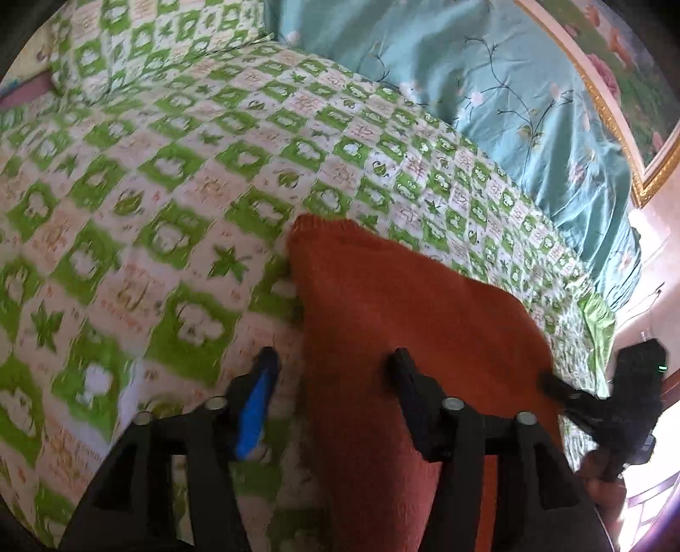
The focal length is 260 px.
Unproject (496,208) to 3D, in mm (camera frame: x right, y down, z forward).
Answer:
(282, -134, 382)

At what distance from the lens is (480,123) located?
0.35 metres

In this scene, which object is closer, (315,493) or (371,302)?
(315,493)

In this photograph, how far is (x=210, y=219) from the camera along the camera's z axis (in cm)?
15.5

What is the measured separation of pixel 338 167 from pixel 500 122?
353 millimetres

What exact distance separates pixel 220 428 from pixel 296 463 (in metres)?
0.06

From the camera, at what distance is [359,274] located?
165mm

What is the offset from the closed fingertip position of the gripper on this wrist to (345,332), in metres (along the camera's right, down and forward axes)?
(0.006, -0.011, 0.002)

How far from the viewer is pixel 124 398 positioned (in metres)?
0.08

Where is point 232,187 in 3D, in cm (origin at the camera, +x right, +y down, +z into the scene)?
(-7.6, -7.2, 17.5)

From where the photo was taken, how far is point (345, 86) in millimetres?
316

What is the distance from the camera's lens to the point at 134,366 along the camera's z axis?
3.69 inches

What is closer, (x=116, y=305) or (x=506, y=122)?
(x=116, y=305)

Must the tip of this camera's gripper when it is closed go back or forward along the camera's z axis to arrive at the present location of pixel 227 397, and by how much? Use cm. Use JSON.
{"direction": "back", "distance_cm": 5.0}

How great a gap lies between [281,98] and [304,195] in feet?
0.54

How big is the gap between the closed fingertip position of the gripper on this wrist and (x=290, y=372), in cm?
2.7

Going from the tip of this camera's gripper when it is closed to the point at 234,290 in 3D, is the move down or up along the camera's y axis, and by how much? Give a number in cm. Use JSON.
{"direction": "up", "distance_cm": 3.2}

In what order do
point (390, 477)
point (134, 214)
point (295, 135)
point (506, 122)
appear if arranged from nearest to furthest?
point (390, 477) → point (134, 214) → point (295, 135) → point (506, 122)

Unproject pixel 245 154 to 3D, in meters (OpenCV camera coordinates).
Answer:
(-0.077, -0.112, 0.197)

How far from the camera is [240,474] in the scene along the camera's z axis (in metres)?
0.09

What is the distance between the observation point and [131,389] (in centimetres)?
8.8

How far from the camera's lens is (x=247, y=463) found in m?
0.10

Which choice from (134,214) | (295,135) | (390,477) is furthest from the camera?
(295,135)

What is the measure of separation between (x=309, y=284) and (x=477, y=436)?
0.12 metres

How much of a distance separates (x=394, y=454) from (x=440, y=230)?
0.26m

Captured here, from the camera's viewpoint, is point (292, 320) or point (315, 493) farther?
point (292, 320)

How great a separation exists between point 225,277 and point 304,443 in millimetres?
101
